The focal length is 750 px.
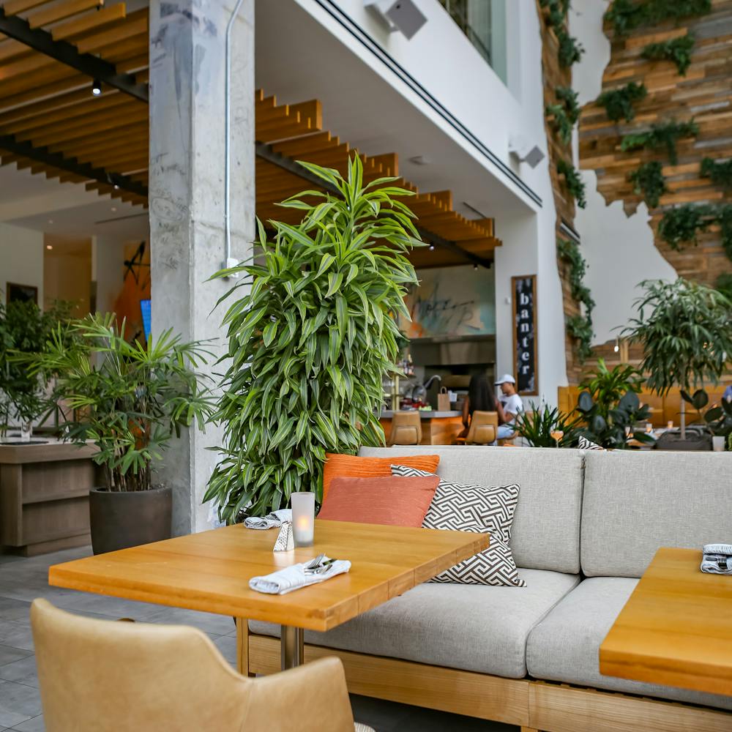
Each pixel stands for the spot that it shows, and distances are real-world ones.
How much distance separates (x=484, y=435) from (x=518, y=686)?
5.55 metres

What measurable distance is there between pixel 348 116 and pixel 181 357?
168 inches

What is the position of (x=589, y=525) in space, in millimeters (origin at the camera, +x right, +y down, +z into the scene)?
(795, 569, 2664)

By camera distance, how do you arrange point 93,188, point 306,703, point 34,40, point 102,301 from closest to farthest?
point 306,703 < point 34,40 < point 93,188 < point 102,301

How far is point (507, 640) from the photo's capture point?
2027 mm

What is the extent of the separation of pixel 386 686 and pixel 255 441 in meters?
1.25

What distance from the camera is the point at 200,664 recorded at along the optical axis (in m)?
1.07

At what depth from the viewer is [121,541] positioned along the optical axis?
3709 millimetres

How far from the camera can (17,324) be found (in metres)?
5.80

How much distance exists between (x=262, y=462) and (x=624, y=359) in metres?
10.1

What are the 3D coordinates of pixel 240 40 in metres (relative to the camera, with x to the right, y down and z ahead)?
(-0.77, -1.98, 4.57)

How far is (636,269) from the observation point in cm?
1218

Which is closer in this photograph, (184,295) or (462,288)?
(184,295)

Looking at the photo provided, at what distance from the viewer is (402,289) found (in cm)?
322

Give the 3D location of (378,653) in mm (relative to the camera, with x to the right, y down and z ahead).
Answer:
(38, 855, 2230)

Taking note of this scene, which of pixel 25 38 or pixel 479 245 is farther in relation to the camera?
pixel 479 245

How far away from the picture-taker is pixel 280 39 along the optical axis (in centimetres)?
575

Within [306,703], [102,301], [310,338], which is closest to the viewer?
[306,703]

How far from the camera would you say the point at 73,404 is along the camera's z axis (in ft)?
12.2

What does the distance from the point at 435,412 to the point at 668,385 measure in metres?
3.13

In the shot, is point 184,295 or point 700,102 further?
point 700,102

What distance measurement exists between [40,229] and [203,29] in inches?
272

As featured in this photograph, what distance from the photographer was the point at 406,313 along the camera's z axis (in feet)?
10.3
